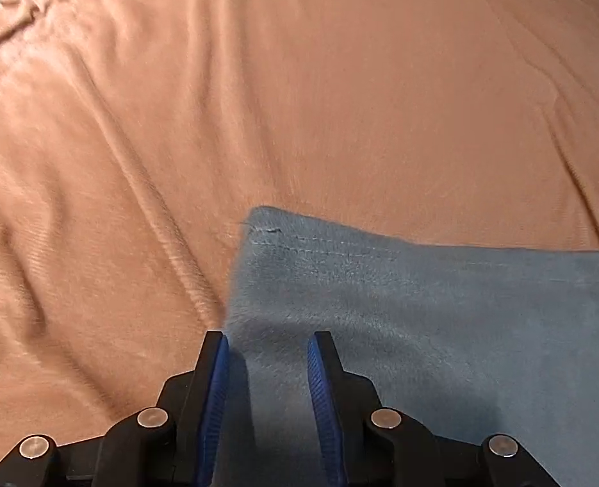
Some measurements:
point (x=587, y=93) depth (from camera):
25.1 cm
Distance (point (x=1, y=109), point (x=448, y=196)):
26.2 cm
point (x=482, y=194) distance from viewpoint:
19.0 cm
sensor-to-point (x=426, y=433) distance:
7.2 cm
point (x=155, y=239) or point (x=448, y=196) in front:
Point (x=155, y=239)
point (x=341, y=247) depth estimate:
15.9 cm
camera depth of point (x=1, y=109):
18.3 cm
